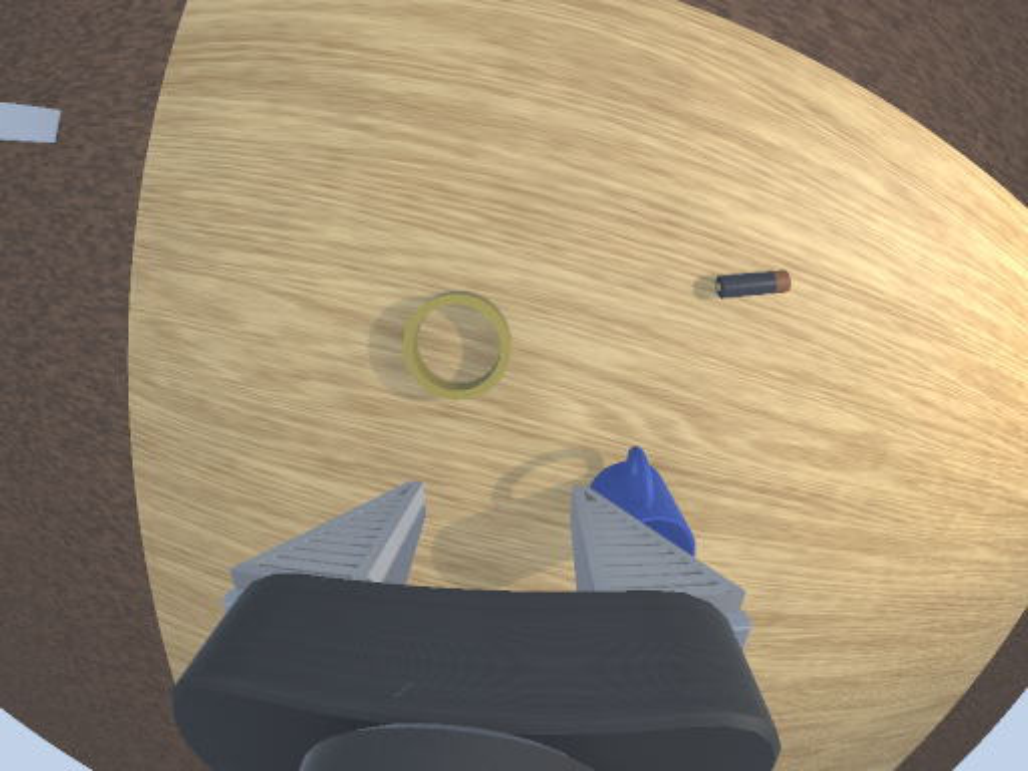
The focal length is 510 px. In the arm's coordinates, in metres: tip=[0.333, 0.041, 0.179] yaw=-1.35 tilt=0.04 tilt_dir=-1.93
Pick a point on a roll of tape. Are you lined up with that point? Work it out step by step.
Roll of tape: pixel (452, 386)
Going straight down, the gripper lands at: (508, 335)
Gap right in the picture ~ -0.049 m
Gap up in the picture ~ -0.048 m
Picture right, in the arm's axes = (cos(yaw), sin(yaw)) = (cos(-1.35), sin(-1.35)) = (0.219, -0.976)
Picture up, in the arm's axes = (-sin(yaw), cos(yaw)) = (0.976, 0.219)
Move = gap right * picture right + gap up * picture up = -0.049 * (0.219, -0.976) + (-0.048) * (0.976, 0.219) = (-0.058, 0.037) m
Target = tip + move = (0.333, 0.041) + (-0.058, 0.037) = (0.275, 0.078) m
Length of the move = sqrt((-0.058)**2 + 0.037**2) = 0.069 m
Lined up (within 0.02 m)? 0.069 >= 0.02, so no
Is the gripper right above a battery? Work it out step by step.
Battery: pixel (751, 284)
Going straight down, the gripper lands at: (508, 335)
Gap right in the picture ~ 0.217 m
Gap up in the picture ~ 0.052 m
Picture right, in the arm's axes = (cos(yaw), sin(yaw)) = (cos(-1.35), sin(-1.35)) = (0.219, -0.976)
Picture up, in the arm's axes = (-sin(yaw), cos(yaw)) = (0.976, 0.219)
Move = gap right * picture right + gap up * picture up = 0.217 * (0.219, -0.976) + 0.052 * (0.976, 0.219) = (0.098, -0.200) m
Target = tip + move = (0.333, 0.041) + (0.098, -0.200) = (0.431, -0.159) m
Length of the move = sqrt(0.098**2 + (-0.200)**2) = 0.223 m
Lined up (within 0.02 m)? 0.223 >= 0.02, so no
